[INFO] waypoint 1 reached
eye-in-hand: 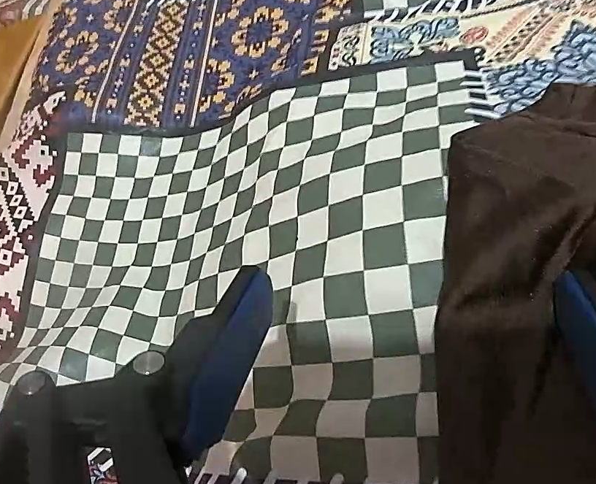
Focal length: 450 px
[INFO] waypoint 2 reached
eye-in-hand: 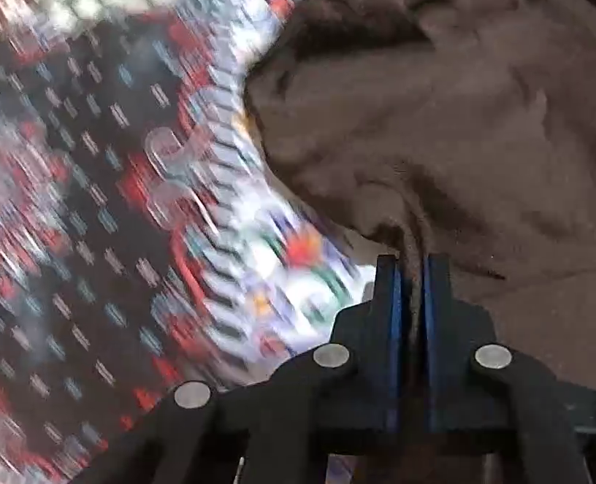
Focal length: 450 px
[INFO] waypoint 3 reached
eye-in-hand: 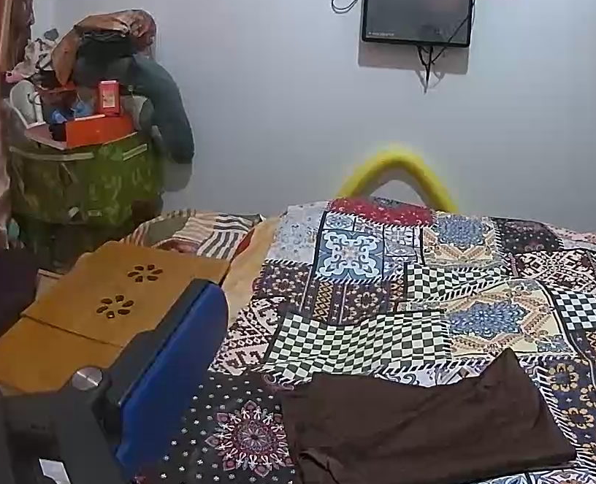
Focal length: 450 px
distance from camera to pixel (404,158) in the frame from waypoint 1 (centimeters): 16.1
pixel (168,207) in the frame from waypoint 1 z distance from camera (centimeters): 25.1
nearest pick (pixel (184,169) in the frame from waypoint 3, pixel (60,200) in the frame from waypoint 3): pixel (60,200) in the frame from waypoint 3
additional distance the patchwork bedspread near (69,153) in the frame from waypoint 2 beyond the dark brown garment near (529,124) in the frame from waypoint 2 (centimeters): 4.5
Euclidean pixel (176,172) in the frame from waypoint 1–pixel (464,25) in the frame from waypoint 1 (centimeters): 18.6
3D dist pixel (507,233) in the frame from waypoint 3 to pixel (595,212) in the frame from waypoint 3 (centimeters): 104.5
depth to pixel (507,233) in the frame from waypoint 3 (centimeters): 93.3
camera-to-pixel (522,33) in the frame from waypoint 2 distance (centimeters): 18.2
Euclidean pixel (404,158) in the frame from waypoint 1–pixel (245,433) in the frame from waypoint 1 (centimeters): 11.4
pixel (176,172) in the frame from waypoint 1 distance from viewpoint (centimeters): 26.1
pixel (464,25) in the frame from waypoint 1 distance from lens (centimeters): 20.8
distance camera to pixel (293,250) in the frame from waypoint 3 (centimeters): 92.4
